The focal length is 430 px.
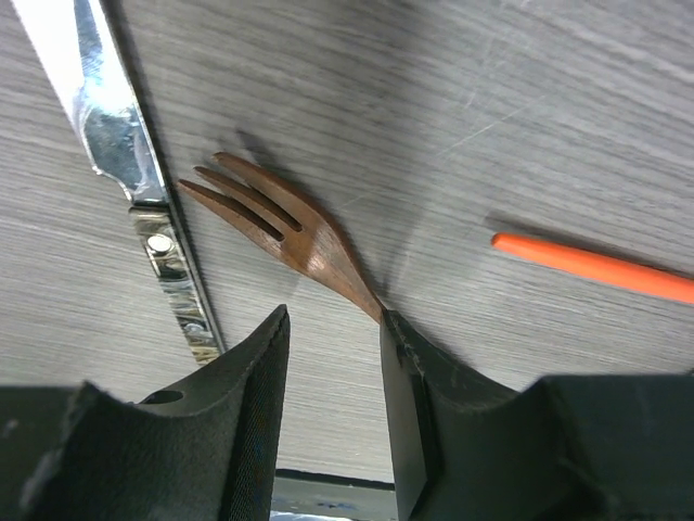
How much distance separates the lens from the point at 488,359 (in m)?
0.188

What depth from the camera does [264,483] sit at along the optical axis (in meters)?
0.091

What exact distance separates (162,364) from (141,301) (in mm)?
52

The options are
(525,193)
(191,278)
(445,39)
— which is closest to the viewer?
(445,39)

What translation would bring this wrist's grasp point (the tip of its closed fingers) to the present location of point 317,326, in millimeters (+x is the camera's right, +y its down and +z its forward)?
(-9, 7, 23)

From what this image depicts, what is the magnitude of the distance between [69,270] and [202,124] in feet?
0.282

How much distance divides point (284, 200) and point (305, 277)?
0.127 ft

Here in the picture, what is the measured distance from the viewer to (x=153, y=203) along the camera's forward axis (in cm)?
11.8

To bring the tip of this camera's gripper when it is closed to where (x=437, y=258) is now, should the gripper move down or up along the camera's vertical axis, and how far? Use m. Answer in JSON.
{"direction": "up", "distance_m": 0.020}

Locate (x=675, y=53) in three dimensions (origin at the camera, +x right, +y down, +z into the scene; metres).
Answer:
(0.068, -0.044, 0.088)

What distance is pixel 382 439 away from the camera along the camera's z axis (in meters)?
0.269

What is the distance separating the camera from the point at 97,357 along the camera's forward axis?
199mm

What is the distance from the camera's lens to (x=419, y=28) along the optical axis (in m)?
0.086

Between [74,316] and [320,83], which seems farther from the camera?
[74,316]

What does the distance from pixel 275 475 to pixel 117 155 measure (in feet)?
1.001

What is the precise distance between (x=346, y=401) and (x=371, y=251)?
118 mm

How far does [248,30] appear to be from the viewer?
0.287ft

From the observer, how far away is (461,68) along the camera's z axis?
0.092 metres

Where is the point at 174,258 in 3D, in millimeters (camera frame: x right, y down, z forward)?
(-54, -1, 131)

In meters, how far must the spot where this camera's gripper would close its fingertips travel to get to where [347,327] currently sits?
0.024

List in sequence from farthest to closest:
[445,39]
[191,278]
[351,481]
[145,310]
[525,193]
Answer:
[351,481], [145,310], [191,278], [525,193], [445,39]

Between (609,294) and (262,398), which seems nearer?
(262,398)

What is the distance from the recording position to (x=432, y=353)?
100mm

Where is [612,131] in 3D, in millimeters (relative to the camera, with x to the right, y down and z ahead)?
(64, -32, 102)

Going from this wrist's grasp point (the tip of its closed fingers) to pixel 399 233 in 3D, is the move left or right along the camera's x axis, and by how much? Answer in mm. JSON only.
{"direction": "right", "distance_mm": 19}

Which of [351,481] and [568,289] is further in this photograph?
[351,481]

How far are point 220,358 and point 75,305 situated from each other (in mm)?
105
